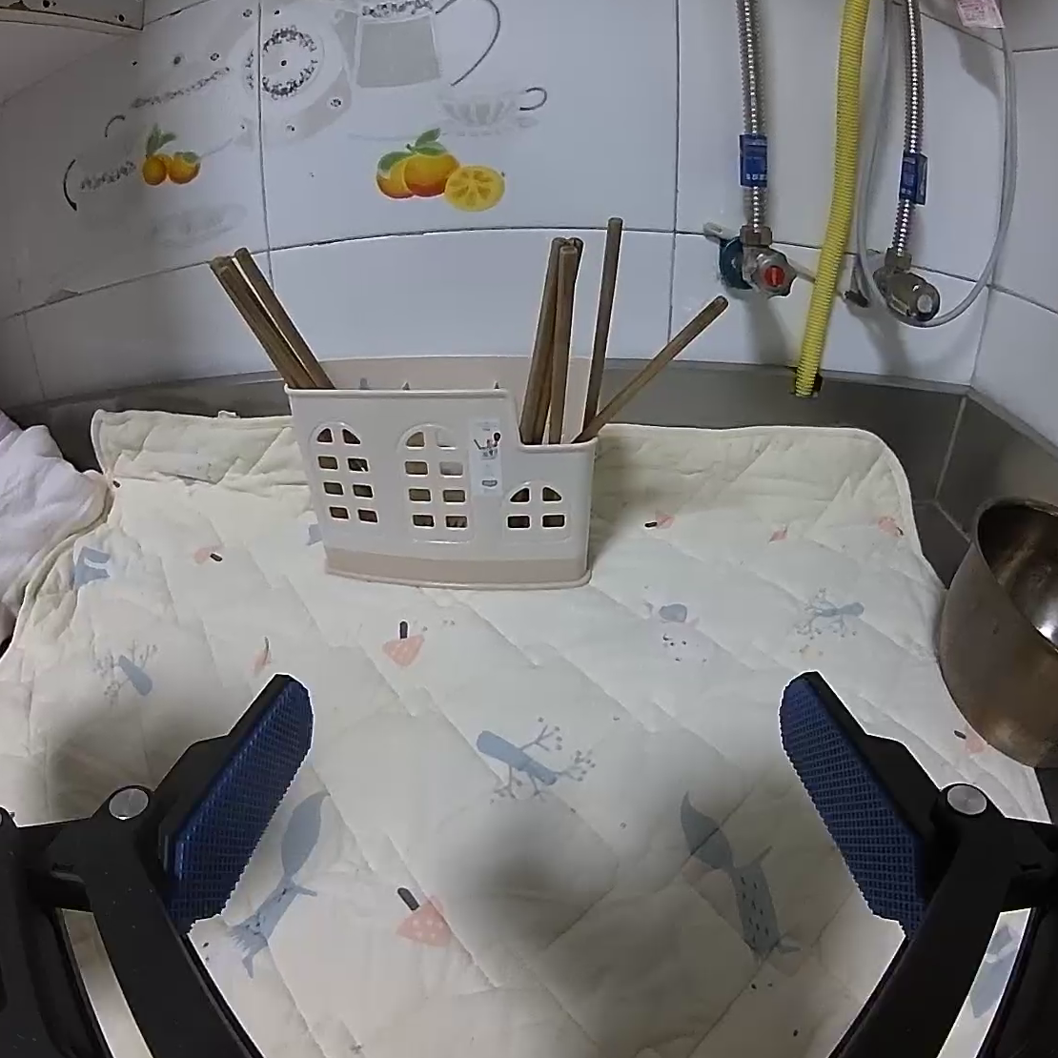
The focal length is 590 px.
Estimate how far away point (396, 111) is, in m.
0.363
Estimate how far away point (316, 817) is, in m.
0.245
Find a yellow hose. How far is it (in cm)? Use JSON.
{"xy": [847, 140], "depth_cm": 32.8}
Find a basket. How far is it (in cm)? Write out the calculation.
Location: (429, 489)
Endpoints: (311, 488), (590, 488)
Span in pixels = 590 - 311 = 279 px
True span ~ 18.6 cm
Depth = focal length * true span / span in pixels = 590 * 18.6 / 279 = 39.3 cm
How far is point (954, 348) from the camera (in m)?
0.452
